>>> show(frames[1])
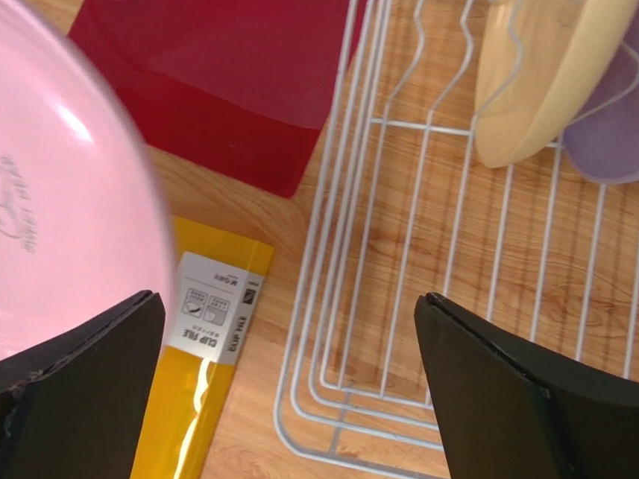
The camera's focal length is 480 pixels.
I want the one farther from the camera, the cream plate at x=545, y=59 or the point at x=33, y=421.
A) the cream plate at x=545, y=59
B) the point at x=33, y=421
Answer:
A
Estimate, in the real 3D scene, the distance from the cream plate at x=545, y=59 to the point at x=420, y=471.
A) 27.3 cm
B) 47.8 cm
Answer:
A
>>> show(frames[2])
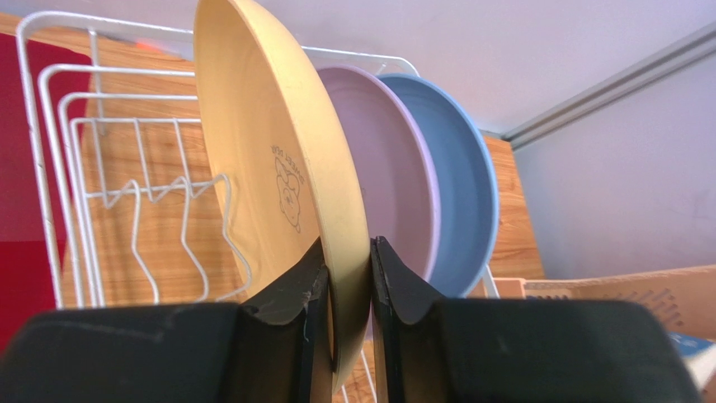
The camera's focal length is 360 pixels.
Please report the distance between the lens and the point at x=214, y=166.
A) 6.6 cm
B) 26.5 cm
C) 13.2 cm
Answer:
B
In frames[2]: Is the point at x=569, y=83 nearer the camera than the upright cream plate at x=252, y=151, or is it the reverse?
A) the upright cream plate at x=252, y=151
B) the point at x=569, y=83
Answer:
A
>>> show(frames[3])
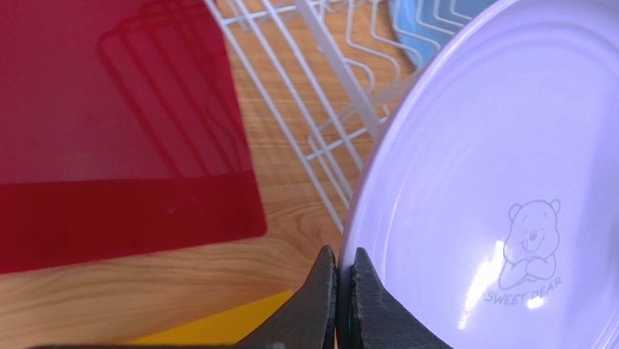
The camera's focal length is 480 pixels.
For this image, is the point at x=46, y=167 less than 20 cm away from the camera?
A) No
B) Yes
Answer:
A
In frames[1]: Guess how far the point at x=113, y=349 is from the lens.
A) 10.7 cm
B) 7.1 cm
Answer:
A
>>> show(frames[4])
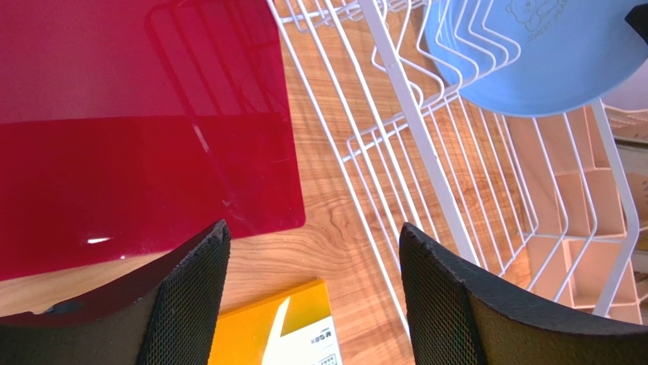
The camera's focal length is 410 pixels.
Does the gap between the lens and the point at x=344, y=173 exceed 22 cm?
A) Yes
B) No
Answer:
A
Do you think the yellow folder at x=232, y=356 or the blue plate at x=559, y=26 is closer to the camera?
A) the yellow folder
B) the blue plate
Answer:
A
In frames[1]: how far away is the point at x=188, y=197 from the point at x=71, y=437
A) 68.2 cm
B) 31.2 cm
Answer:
B
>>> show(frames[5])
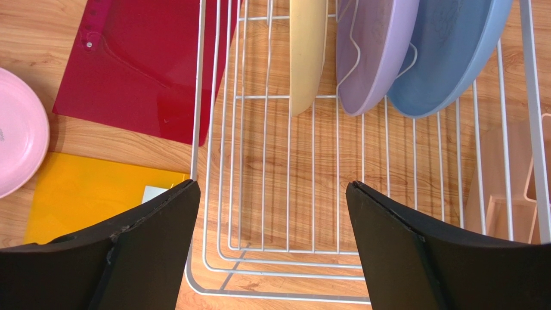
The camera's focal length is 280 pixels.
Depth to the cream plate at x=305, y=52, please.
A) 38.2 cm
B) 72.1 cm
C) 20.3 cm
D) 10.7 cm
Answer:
C
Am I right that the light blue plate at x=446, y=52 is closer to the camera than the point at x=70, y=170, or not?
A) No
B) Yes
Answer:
B
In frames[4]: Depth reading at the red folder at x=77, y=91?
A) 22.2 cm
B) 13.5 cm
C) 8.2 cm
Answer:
A
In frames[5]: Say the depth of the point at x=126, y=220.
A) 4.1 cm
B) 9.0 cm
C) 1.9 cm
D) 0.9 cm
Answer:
B
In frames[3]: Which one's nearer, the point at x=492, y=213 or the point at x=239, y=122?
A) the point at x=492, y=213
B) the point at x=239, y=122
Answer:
A
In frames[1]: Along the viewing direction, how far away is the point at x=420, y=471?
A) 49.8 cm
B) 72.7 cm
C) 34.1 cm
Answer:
C
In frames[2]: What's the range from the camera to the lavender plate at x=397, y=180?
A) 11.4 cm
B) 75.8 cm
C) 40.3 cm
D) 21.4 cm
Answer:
D
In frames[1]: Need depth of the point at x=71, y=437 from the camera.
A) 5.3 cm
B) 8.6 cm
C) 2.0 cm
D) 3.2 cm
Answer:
B
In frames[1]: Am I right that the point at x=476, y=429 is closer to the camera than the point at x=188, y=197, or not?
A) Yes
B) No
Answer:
A
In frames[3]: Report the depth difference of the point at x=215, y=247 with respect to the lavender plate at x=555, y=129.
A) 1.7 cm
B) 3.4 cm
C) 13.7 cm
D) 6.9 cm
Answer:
C
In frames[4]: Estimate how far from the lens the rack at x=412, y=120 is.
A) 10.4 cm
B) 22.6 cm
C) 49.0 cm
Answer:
B
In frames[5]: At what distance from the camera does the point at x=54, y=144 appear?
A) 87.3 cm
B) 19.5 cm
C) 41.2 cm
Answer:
C
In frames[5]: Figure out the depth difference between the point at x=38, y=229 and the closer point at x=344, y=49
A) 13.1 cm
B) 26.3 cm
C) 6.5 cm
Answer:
C
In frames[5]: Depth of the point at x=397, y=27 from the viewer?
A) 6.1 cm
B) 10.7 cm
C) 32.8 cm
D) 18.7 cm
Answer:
D
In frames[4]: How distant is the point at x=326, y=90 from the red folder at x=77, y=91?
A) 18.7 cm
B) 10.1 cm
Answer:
A
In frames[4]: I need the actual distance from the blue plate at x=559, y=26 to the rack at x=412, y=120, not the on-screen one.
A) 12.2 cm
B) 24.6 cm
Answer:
B
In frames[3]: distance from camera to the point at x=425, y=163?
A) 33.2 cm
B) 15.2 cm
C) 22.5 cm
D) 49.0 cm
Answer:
B
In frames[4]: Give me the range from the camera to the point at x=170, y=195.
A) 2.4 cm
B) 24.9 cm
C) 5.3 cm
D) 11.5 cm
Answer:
B
